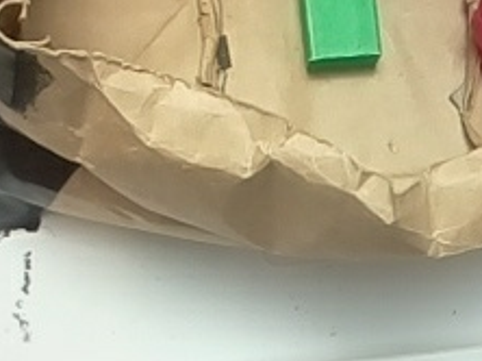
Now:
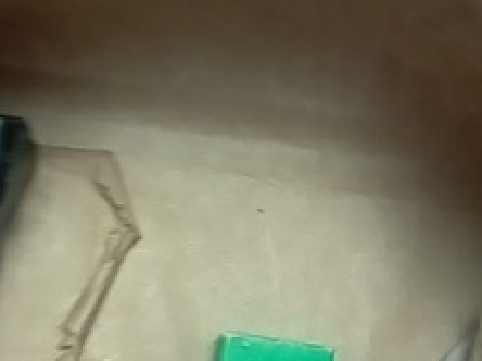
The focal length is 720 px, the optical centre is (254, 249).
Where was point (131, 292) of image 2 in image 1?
out of view
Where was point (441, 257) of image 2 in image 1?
out of view
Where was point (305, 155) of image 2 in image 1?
out of view
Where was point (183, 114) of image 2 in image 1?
out of view
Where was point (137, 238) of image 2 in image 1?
out of view
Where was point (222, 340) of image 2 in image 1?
out of view
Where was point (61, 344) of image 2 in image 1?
out of view
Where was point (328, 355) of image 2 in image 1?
out of view
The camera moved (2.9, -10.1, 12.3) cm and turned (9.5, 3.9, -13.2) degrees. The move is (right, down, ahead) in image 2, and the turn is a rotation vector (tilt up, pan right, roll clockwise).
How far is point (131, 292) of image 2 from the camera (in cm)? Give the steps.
Same point in image 1: out of view, so can't triangulate
Depth ≈ 19.2 cm
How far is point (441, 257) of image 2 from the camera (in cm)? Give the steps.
Same point in image 1: out of view, so can't triangulate
Depth ≈ 19.8 cm
